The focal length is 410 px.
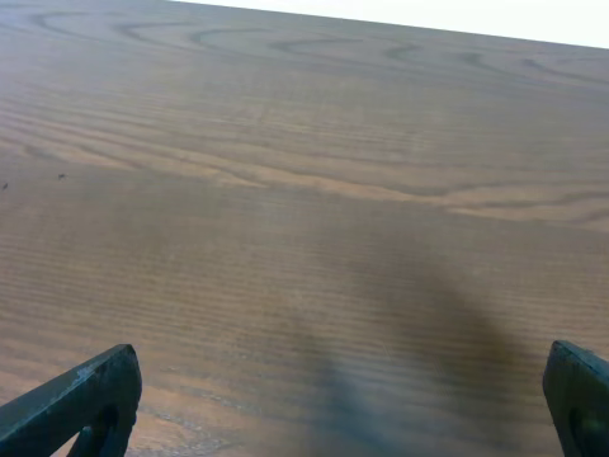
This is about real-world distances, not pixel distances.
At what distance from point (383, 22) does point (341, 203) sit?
35.5 cm

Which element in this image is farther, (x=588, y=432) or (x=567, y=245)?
(x=567, y=245)

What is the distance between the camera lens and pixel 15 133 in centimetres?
37.0

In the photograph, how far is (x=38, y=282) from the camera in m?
0.27

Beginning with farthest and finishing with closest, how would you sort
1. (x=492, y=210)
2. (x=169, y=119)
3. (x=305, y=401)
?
(x=169, y=119)
(x=492, y=210)
(x=305, y=401)

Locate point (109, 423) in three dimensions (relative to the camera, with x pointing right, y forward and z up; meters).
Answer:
(-0.041, 0.090, -0.041)

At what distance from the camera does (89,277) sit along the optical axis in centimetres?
26.9

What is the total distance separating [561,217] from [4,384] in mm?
372

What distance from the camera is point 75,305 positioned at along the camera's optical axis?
0.26 m

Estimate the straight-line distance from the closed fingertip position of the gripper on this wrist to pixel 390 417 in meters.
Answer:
0.14

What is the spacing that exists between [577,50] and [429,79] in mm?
230

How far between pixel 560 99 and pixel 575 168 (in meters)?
0.12

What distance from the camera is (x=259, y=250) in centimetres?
28.2

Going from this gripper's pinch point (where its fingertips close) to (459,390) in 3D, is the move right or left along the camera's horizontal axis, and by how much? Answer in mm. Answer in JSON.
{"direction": "right", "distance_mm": 76}

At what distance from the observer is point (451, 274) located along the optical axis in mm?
267

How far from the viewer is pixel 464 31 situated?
529 mm

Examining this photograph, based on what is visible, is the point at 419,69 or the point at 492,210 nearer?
the point at 492,210

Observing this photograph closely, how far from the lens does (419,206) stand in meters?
0.31

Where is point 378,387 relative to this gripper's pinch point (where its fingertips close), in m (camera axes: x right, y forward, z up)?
(0.032, 0.124, -0.051)

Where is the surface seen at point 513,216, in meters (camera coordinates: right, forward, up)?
(0.160, 0.302, 0.009)

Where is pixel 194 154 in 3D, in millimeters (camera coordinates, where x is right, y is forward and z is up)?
(-91, 352, 62)

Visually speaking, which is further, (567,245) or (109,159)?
(109,159)

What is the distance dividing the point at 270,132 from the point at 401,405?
0.25 meters

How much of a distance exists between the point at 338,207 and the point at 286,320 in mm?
101

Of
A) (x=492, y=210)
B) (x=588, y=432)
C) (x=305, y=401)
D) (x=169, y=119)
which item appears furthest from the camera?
(x=169, y=119)

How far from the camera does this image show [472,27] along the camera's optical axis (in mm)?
524

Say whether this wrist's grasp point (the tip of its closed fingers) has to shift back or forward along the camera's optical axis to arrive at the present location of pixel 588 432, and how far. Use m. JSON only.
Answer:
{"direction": "back", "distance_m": 0.019}
